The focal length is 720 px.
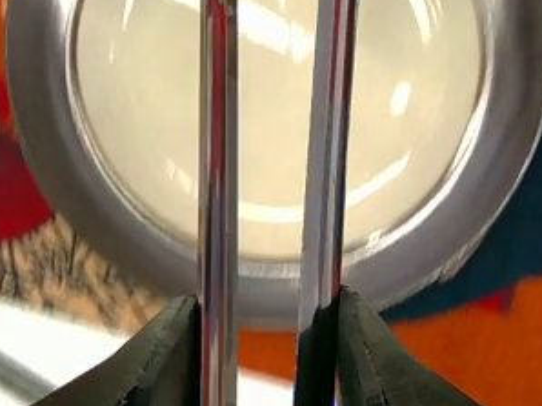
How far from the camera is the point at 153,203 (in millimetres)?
314

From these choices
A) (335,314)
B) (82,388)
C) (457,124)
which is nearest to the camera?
(82,388)

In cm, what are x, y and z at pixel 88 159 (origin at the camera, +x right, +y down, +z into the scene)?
(-7.7, -1.8, 30.9)

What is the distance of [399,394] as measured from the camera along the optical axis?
3.52 inches

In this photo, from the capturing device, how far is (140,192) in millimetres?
313

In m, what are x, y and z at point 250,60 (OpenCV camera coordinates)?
(-0.009, -0.061, 0.312)

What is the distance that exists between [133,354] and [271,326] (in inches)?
7.61

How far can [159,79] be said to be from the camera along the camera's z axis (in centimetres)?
31.5

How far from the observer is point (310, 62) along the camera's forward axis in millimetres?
310

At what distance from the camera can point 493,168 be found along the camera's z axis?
28.9cm

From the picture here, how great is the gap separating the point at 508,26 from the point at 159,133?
0.153 m

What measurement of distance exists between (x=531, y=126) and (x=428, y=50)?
0.053 m

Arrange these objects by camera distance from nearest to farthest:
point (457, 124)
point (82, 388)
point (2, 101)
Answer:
point (82, 388), point (457, 124), point (2, 101)

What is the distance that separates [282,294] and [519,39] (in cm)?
14.1

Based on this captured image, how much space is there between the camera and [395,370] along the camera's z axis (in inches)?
3.86

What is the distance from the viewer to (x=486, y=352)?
1.037ft

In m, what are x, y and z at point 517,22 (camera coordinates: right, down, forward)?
(0.099, -0.072, 0.285)

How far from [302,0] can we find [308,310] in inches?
8.00

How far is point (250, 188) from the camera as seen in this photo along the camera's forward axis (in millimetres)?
315

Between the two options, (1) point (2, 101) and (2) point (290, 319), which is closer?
(2) point (290, 319)

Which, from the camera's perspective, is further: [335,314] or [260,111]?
[260,111]

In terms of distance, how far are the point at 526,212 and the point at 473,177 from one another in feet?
0.119

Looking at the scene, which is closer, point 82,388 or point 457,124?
point 82,388
